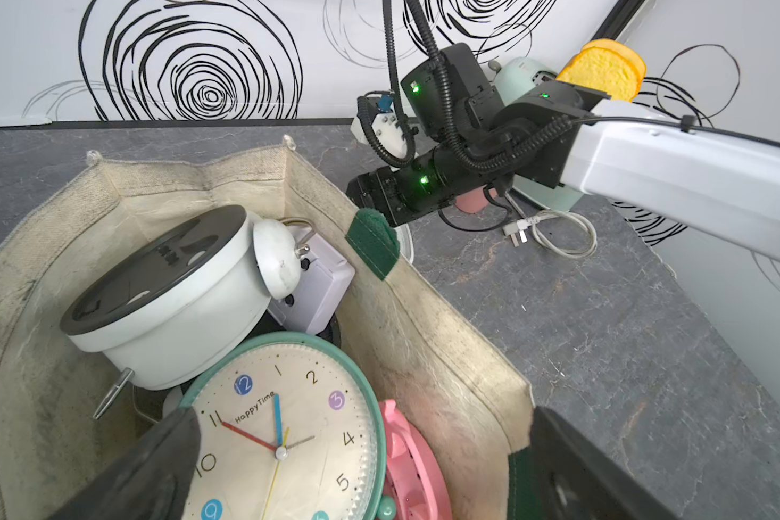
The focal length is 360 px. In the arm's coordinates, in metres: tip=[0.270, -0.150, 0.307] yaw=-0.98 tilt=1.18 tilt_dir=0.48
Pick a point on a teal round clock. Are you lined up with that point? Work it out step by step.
Teal round clock: at (291, 461)
Going straight down, the gripper lands at: (302, 480)
Error right in the image: about -0.007 m
Error up in the image: about 0.009 m
Image right, in the arm's axes = (cos(yaw), sin(yaw)) = (cos(-0.98), sin(-0.98)) = (0.557, -0.830)
Image up, in the arm's axes = (-sin(yaw), cos(yaw)) = (0.830, 0.557)
Move = error right * image right + error up * image up = -0.007 * (0.557, -0.830) + 0.009 * (0.830, 0.557) = (0.004, 0.011) m
Goal = tip + move = (0.270, -0.150) + (0.004, 0.011) = (0.274, -0.139) m
Length of the move = sqrt(0.004^2 + 0.011^2) = 0.012 m
Lined up (within 0.02 m)? 0.012 < 0.02, so yes
